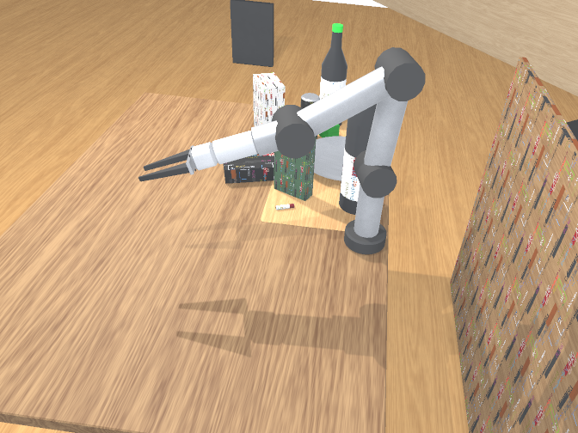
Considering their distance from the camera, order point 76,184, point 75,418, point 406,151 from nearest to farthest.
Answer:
1. point 75,418
2. point 76,184
3. point 406,151

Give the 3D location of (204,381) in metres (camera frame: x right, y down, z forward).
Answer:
(-0.137, 0.269, 0.823)

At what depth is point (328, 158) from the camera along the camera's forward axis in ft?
4.55

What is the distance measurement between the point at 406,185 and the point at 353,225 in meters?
1.54

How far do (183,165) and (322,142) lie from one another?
62.2 centimetres

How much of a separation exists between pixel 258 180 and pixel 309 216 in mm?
192

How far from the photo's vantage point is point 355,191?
114.9cm

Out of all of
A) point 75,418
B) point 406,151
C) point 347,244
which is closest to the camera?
point 75,418

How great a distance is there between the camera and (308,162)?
1164 millimetres

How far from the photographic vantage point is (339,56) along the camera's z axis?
4.666 ft

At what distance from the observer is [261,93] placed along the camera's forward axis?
1393 millimetres

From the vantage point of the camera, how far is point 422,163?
2.74m

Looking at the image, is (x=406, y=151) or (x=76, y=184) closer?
(x=76, y=184)

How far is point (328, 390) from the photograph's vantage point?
2.661 feet

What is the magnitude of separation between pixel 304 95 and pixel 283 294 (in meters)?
0.65

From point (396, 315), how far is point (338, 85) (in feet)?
2.93

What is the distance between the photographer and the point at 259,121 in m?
1.47

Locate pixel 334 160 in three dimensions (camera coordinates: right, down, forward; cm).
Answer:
(12.6, -15.7, 138.1)

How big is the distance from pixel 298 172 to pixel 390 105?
358 millimetres

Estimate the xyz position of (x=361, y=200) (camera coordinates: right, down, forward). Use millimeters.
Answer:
(150, -33, 1021)

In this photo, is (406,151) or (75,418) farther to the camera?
(406,151)

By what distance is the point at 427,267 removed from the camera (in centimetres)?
206.4
